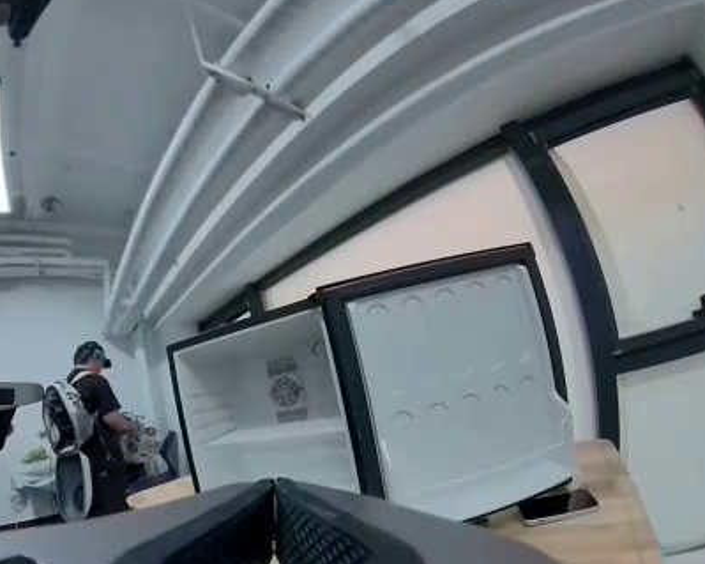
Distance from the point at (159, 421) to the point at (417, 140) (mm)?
~2949 millimetres
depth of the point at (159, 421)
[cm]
191.5 centimetres, roughly.
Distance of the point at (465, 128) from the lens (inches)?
The point at (465, 128) sits about 38.6 inches away.
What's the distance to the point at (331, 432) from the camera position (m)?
Its depth is about 0.462 metres.
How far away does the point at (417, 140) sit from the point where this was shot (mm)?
It's 997 millimetres away.
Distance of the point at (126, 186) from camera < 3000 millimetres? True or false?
True
